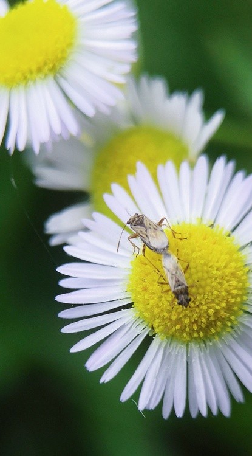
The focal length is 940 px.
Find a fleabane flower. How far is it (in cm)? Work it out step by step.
Location: (126, 145)
Edge pixels: (46, 225), (201, 97)
Apparent span = sqrt((201 - 46)**2 + (225 - 97)**2) = 201 px
Real span ~ 1.7 cm
Distance from the camera = focal length * real span / apparent span = 940 * 1.7 / 201 = 8.0 cm
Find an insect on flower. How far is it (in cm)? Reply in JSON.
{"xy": [176, 278], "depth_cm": 6.1}
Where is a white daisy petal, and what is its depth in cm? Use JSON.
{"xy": [170, 384], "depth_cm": 6.5}
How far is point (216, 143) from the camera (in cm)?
8.5
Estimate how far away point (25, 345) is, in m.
0.08
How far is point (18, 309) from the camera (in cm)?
8.4
